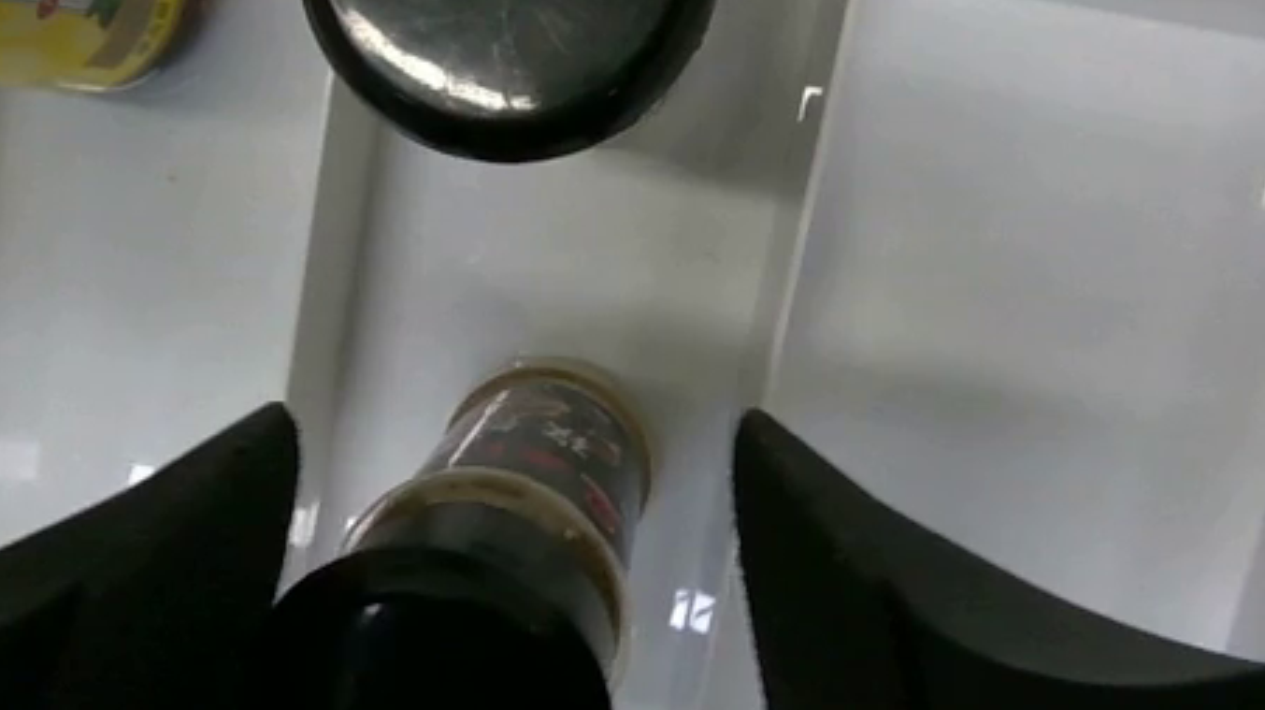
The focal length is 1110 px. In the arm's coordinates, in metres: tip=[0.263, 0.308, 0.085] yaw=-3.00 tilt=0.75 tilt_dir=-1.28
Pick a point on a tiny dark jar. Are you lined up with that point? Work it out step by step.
Tiny dark jar: pixel (475, 708)
Going straight down, the gripper lands at: (511, 433)
Error right in the picture ≈ 0.005 m, ignoring height (the point only appears left of the landing spot because of the viewpoint)
Error up in the picture ≈ -0.016 m
Picture right, in the arm's axes = (cos(yaw), sin(yaw)) = (cos(-3.00), sin(-3.00)) = (-0.990, -0.141)
Picture up, in the arm's axes = (-sin(yaw), cos(yaw)) = (0.141, -0.990)
Move = error right × picture right + error up × picture up = 0.005 × (-0.990, -0.141) + (-0.016) × (0.141, -0.990) = (-0.007, 0.015) m
Target = tip + move = (0.263, 0.308) + (-0.007, 0.015) = (0.256, 0.323) m
Distance to move = √((-0.007)² + 0.015²) = 0.017 m
Lined up (within 0.02 m)? 0.017 < 0.02, so yes
